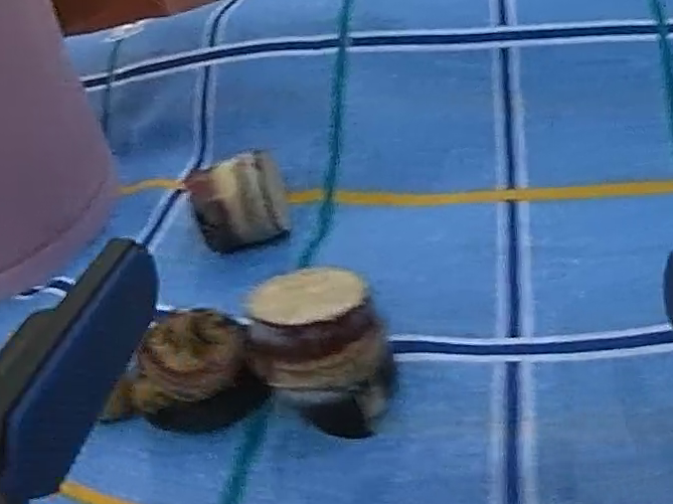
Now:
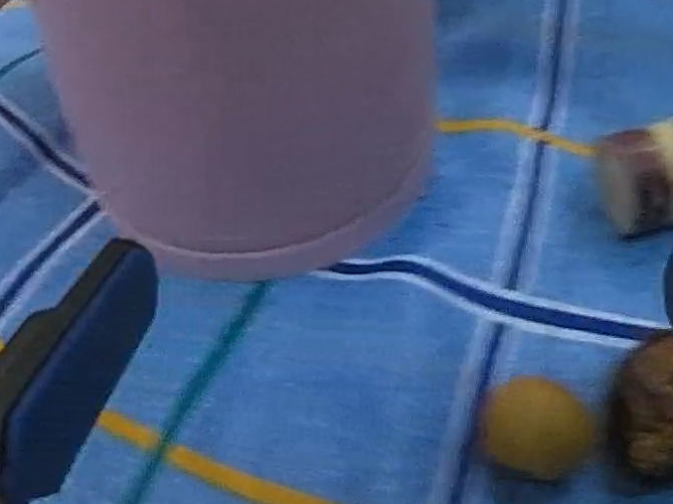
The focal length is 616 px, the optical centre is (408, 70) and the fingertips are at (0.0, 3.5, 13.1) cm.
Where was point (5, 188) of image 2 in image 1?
out of view
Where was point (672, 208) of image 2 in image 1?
[233, 224]
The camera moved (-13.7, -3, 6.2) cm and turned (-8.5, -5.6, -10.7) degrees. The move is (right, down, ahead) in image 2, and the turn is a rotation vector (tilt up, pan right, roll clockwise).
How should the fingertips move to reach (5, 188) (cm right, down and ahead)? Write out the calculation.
In image 1: out of view, so can't triangulate
Depth ≈ 19.6 cm
Right of the camera ≈ -15.4 cm
Down from the camera ≈ 4.5 cm
Offset = (right, down, depth) − fingertips = (-15.4, 4.5, 19.6) − (0.0, 3.5, 13.1) = (-15.4, 1.0, 6.5) cm
Between the fingers? no
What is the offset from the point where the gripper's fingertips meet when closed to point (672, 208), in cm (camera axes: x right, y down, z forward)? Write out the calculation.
In image 1: (233, 224)
Lens distortion: too large to triangulate
Depth ≈ 18.1 cm
Right of the camera ≈ 8.5 cm
Down from the camera ≈ 4.4 cm
Offset = (right, down, depth) − fingertips = (8.5, 4.4, 18.1) − (0.0, 3.5, 13.1) = (8.5, 0.9, 5.0) cm
Between the fingers? no
